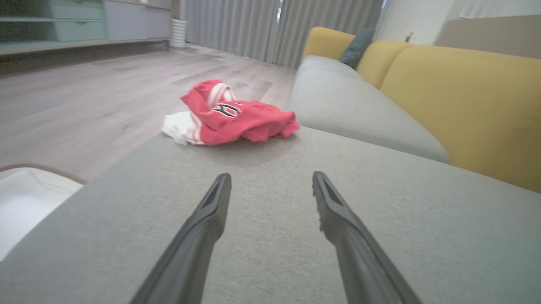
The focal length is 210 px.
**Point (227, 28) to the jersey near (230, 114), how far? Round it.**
3.90 metres

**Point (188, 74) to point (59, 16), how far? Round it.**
0.98 metres

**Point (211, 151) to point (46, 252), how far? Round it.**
0.21 metres

